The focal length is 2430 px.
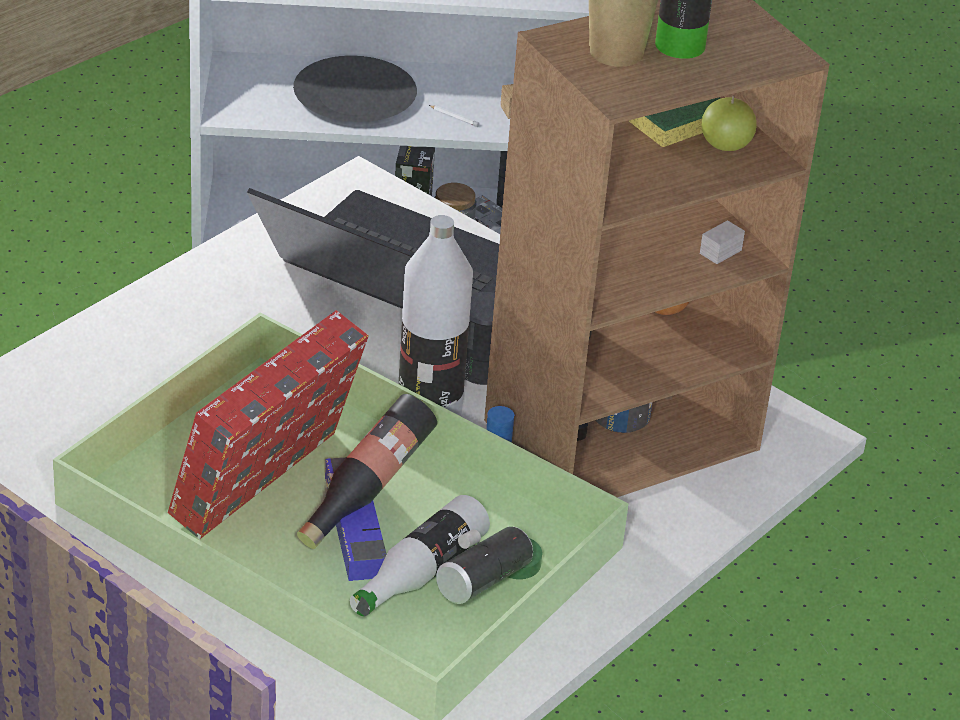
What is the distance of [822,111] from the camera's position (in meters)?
5.72

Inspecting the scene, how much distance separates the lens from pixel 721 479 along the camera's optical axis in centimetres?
320.1

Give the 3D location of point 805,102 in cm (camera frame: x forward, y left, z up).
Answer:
(293.3, -39.3, 31.1)

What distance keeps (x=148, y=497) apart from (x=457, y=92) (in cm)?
168.3

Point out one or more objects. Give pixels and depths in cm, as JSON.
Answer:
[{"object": "block", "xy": [722, 242], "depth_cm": 304.4}]

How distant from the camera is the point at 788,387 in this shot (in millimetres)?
4891

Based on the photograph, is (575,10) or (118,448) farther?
(575,10)

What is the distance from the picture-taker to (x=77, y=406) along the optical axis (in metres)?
3.23

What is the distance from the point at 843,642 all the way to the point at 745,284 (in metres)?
1.46

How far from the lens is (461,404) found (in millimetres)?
3249

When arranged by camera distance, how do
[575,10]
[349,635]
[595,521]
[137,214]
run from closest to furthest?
[349,635]
[595,521]
[575,10]
[137,214]

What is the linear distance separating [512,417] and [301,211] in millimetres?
438

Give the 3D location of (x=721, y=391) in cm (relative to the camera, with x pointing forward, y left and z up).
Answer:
(328.9, -32.7, -4.3)

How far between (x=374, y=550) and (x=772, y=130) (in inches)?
28.19

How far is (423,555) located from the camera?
2.95 m

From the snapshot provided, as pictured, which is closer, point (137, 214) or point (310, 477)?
point (310, 477)

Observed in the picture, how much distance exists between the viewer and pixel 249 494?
3.09 m

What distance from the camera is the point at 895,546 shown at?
4538 mm
